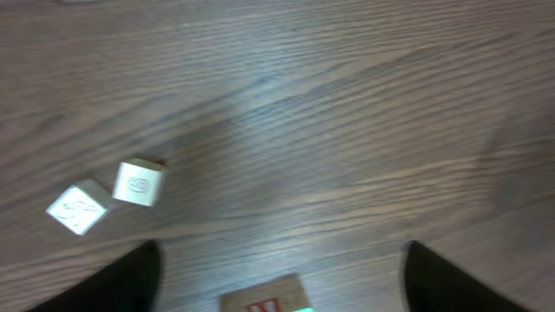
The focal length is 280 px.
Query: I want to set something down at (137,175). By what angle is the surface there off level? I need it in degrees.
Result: 2°
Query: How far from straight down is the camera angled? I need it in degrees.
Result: 12°
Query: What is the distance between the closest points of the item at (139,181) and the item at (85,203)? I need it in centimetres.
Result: 1.0 centimeters
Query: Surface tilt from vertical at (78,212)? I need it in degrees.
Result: 90°
